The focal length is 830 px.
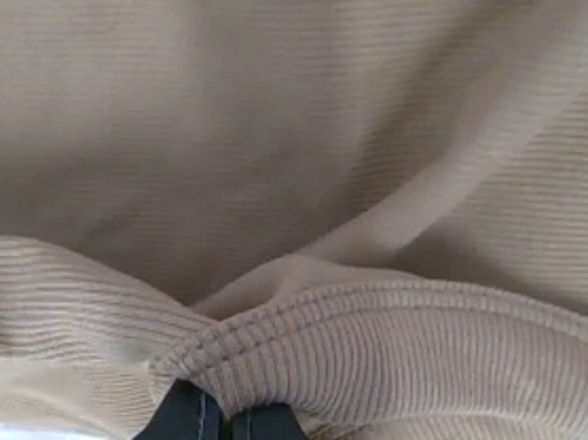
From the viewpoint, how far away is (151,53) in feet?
0.52

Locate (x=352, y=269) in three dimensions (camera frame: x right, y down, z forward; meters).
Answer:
(0.011, 0.009, 0.153)

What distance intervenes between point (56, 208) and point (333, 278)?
0.07 metres

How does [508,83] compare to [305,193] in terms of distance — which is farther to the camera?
[305,193]

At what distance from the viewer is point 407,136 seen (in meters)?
0.16

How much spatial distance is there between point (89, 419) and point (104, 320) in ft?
0.17

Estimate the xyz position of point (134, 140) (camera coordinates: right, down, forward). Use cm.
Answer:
(-3.2, -1.6, 16.7)

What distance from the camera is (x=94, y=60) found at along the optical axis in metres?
0.16

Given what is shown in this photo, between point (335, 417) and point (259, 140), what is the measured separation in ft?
0.18

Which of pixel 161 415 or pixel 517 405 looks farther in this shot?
pixel 517 405

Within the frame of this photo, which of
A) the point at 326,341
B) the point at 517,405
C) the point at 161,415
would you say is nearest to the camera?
the point at 161,415

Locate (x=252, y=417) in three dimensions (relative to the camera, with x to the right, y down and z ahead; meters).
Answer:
(-0.006, 0.026, 0.109)

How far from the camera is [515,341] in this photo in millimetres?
160

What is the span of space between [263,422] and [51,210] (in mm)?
89

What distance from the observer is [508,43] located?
0.15m

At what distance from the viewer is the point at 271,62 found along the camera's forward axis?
6.14 inches

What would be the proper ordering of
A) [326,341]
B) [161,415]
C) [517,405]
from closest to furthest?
[161,415] < [326,341] < [517,405]

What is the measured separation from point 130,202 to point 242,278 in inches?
1.19

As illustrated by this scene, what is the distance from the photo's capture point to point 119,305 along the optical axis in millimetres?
153

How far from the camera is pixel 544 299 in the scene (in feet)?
0.55

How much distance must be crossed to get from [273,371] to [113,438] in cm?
8.4

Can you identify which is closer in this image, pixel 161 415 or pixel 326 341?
pixel 161 415

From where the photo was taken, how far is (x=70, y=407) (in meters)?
0.19
